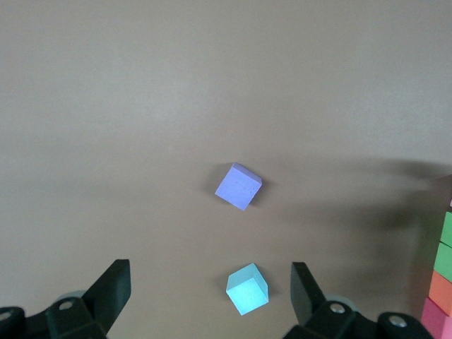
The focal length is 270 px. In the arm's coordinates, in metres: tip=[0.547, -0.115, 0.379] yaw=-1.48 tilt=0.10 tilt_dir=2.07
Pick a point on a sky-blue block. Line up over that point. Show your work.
Sky-blue block: at (247, 289)
Where the gripper would land: (239, 184)
Offset right in the picture ≈ 0.013 m
Offset up in the picture ≈ -0.206 m
Picture right, in the arm's axes = (cos(yaw), sin(yaw)) = (cos(-1.48), sin(-1.48)) = (0.091, -0.996)
Picture up, in the arm's axes = (-sin(yaw), cos(yaw)) = (0.996, 0.091)
Move = offset right × picture right + offset up × picture up = 0.013 × (0.091, -0.996) + (-0.206) × (0.996, 0.091) = (-0.204, -0.032) m
Goal = tip + move = (0.547, -0.115) + (-0.204, -0.032) = (0.343, -0.147) m
Length of the move = √((-0.204)² + (-0.032)²) = 0.206 m
Lined up already (within 0.02 m)? 0.206 ≥ 0.02, so no
